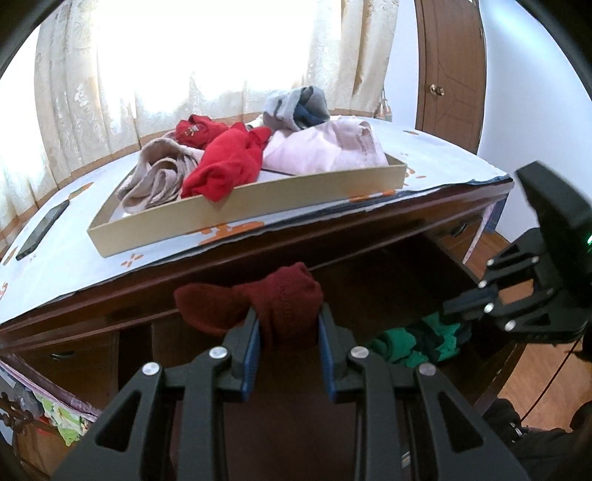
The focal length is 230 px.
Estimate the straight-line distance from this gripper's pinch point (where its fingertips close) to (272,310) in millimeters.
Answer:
25

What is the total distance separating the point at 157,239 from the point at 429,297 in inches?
13.69

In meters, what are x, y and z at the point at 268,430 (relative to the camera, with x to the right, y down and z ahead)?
(-0.022, 0.180, 0.178)

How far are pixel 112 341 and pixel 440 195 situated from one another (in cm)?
39.4

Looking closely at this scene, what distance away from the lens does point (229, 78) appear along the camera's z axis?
0.476m

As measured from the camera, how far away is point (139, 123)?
45.0cm

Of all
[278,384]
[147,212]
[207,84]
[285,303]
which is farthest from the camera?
[207,84]

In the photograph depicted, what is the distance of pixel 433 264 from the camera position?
0.278 meters

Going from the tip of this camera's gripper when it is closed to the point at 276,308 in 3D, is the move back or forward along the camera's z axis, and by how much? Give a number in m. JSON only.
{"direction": "back", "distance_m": 0.023}

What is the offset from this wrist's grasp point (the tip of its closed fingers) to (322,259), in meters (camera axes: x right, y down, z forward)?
(0.028, -0.029, 0.059)

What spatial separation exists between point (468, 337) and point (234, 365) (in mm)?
298

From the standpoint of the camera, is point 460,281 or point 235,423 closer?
point 235,423

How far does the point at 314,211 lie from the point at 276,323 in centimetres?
9.8

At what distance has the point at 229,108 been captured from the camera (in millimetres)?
541

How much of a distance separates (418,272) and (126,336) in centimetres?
40.1

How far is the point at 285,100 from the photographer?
214 mm

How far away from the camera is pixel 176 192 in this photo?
188mm

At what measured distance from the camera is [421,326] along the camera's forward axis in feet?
0.803

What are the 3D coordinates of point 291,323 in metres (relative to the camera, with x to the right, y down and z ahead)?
(0.001, 0.034, 0.106)

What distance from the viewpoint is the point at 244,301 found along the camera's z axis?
0.386 feet

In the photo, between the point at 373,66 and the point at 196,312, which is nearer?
the point at 196,312

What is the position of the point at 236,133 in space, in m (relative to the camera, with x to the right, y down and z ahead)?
(-0.049, -0.111, 0.185)

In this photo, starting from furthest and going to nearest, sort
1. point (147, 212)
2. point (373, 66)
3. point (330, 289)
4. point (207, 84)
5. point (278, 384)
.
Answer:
point (373, 66) → point (207, 84) → point (330, 289) → point (278, 384) → point (147, 212)

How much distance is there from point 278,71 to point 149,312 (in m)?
0.680

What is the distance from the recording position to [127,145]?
472mm

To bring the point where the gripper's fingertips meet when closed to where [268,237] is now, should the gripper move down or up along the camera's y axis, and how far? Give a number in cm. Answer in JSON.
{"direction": "up", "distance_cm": 4.6}

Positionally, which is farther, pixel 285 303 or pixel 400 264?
pixel 400 264
